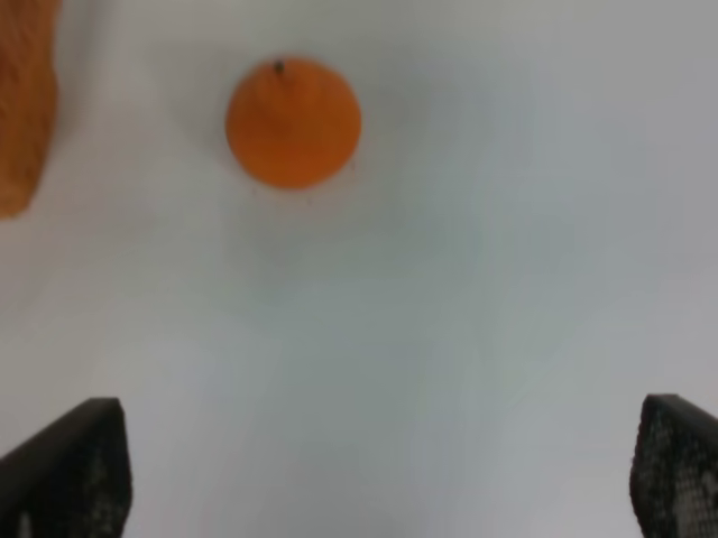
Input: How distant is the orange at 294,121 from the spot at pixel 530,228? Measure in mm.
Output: Roughly 162 millimeters.
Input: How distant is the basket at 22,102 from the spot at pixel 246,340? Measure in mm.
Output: Roughly 188 millimeters.
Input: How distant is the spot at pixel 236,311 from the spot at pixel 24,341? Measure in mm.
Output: Roughly 130 millimeters.
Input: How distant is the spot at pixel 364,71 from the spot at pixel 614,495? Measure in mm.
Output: Roughly 315 millimeters.
